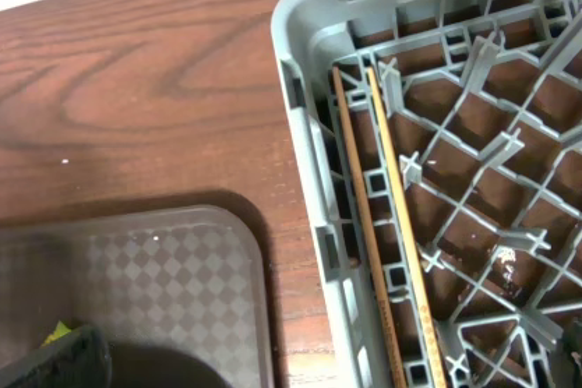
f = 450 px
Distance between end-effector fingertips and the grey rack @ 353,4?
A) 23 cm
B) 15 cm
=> A
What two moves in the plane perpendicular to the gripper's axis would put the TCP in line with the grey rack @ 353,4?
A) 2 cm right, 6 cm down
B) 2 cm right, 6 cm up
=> B
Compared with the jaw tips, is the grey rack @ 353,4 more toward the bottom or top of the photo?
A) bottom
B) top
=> B
